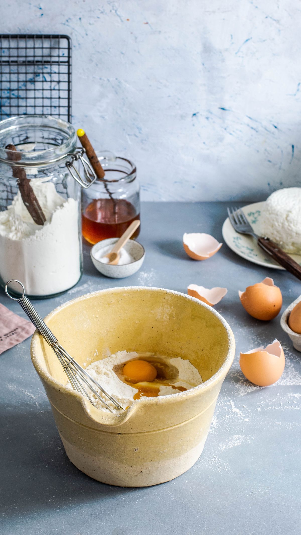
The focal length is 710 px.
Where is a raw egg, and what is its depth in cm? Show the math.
Pixel: (149, 375)
Opposite edges: (113, 370), (186, 389)
Size in the image = sqrt((186 - 113)^2 + (389 - 370)^2) = 75 px
Actual size: about 8.7 cm
Depth = focal length * actual size / size in the image = 710 * 8.7 / 75 = 82.4 cm
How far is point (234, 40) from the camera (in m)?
1.066
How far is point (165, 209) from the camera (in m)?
1.211
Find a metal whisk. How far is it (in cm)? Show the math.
Pixel: (62, 355)
Opposite edges: (6, 283), (111, 411)
Size in the image = sqrt((111 - 6)^2 + (411 - 283)^2) = 166 px
Actual size: about 17.0 cm
Depth = focal length * actual size / size in the image = 710 * 17.0 / 166 = 72.7 cm
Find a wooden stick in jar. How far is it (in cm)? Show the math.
Pixel: (25, 188)
Opposite edges: (9, 144), (41, 223)
Size in the image = sqrt((41 - 9)^2 + (223 - 144)^2) = 85 px
Actual size: about 10.8 cm
Depth = focal length * actual size / size in the image = 710 * 10.8 / 85 = 90.2 cm
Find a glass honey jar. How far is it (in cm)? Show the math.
Pixel: (110, 200)
Opposite edges: (95, 243), (123, 158)
Size in the image = sqrt((123 - 95)^2 + (243 - 158)^2) = 89 px
Actual size: about 13.6 cm
Depth = focal length * actual size / size in the image = 710 * 13.6 / 89 = 108.5 cm
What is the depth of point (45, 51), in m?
1.068
